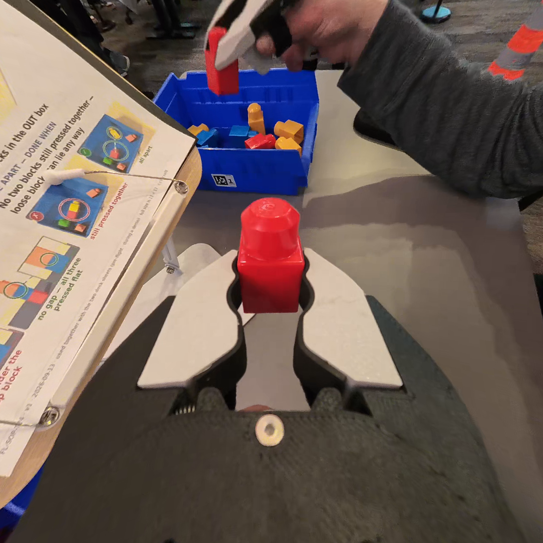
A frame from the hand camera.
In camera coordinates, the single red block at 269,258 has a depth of 10.4 cm.
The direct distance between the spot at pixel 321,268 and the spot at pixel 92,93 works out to 24.3 cm.
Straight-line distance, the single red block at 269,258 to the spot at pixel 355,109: 55.8 cm.
